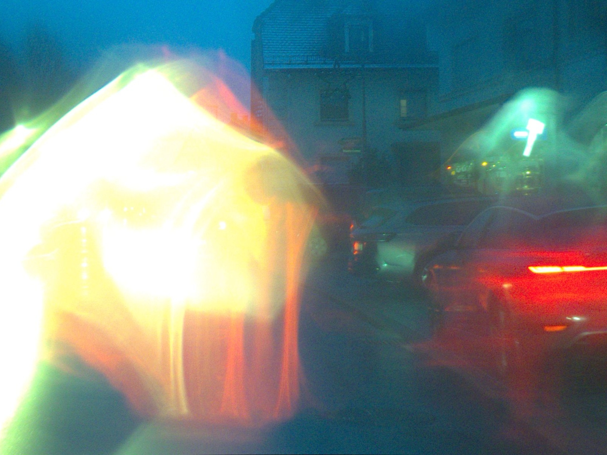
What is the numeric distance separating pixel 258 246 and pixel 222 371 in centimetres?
2085

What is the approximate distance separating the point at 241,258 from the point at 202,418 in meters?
22.9

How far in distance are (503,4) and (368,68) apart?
16287 mm

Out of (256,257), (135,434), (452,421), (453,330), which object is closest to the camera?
(135,434)

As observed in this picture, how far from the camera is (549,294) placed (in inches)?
385

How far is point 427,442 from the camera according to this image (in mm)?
8296

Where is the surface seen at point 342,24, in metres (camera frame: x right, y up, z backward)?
(1.59, 8.16, -52.38)

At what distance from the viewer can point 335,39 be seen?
5166 centimetres

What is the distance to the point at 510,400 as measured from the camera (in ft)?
31.8

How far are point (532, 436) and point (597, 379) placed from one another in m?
1.89

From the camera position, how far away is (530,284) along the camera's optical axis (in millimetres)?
9990

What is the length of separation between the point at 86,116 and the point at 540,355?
37.4 m

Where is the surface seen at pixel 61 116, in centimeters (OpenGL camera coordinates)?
(-850, 388, -4553)

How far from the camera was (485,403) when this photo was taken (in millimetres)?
9848

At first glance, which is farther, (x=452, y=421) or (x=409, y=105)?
(x=409, y=105)

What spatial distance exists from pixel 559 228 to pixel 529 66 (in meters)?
23.1

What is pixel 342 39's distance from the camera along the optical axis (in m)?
51.4

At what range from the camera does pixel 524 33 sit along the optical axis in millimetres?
33623

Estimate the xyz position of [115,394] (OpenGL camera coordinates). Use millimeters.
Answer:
(-1480, -1309, -10231)

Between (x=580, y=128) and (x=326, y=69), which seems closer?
(x=580, y=128)

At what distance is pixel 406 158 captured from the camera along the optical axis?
5080cm

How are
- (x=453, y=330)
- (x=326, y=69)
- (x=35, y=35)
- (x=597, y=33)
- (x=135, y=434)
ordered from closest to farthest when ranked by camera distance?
(x=135, y=434)
(x=453, y=330)
(x=597, y=33)
(x=35, y=35)
(x=326, y=69)
